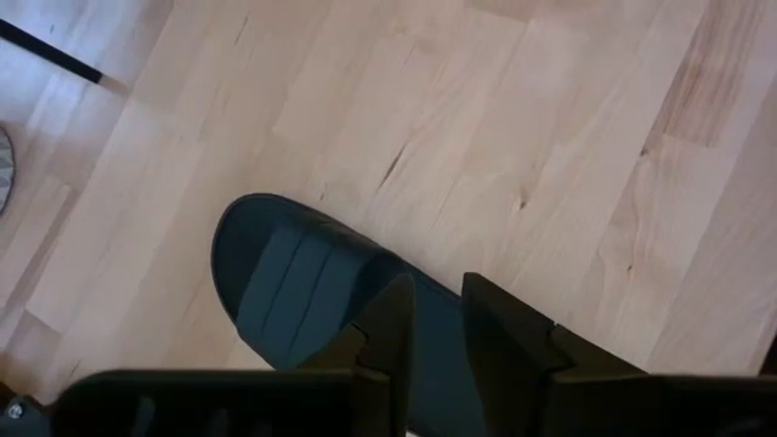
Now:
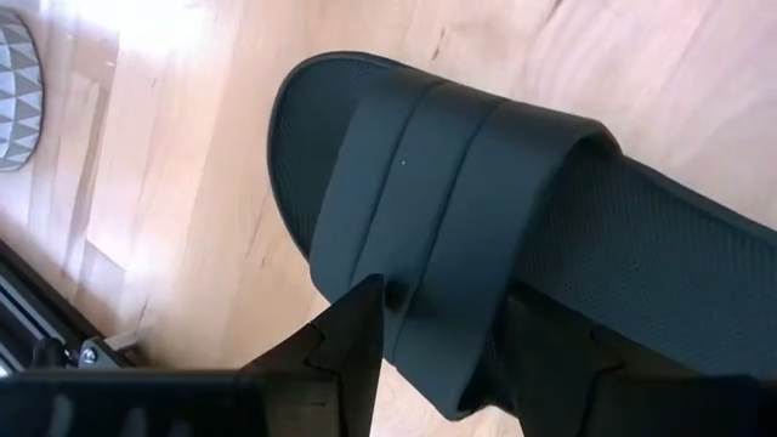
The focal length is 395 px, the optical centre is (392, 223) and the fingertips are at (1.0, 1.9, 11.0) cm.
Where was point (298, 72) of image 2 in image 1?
[238, 200]
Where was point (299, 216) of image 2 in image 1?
[226, 294]
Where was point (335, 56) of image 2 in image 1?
[261, 196]
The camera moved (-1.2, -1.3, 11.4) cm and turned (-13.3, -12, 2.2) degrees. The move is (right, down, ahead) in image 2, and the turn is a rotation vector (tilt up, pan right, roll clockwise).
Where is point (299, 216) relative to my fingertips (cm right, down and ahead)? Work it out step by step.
Same point in image 1: (226, 294)
Lens distortion: small, but the point shifts too little to triangulate reliably
Depth by eye ~ 16.5 cm
Right of the camera = (x - centre x) * depth / focal length = (299 - 392) * 16.5 / 395 = -3.9 cm
Down from the camera = (y - centre y) * depth / focal length = (216 - 223) * 16.5 / 395 = -0.3 cm
Offset = (right, down, depth) - fingertips = (-3.9, -0.3, 16.5) - (1.0, 1.9, 11.0) = (-4.9, -2.2, 5.5) cm
Between the fingers? no
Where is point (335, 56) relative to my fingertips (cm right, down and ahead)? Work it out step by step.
Same point in image 1: (261, 196)
Lens distortion: small
Corrected for the turn = (261, 196) rotated by (13.3, 12, -2.2) degrees = (342, 107)
Disparity in y = 107 - 56 = 51 px
Pixels from centre = 107 - 223 = -116 px
Depth = (focal length * move down - pixels from centre * move ahead) / disparity = (395 * (-1.3) - (-116) * 11.4) / 51 = (-513.5 - (-1322.4)) / 51 = 808.9 / 51 = 15.9 cm
Right of the camera = (x - centre x) * depth / focal length = (335 - 392) * 15.9 / 395 = -2.3 cm
Down from the camera = (y - centre y) * depth / focal length = (56 - 223) * 15.9 / 395 = -6.7 cm
Offset = (right, down, depth) - fingertips = (-2.3, -6.7, 15.9) - (1.0, 1.9, 11.0) = (-3.3, -8.6, 4.9) cm
Between the fingers? no
